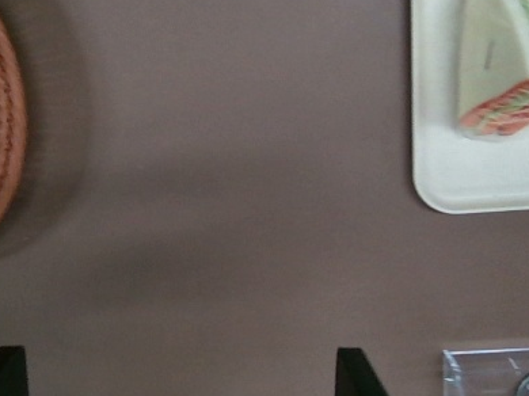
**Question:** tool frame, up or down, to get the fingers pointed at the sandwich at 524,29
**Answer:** up

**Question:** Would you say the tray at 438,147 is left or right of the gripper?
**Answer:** right

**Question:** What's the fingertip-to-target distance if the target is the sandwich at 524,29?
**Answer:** 0.279 m

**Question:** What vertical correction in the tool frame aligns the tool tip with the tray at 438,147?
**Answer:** up 0.042 m

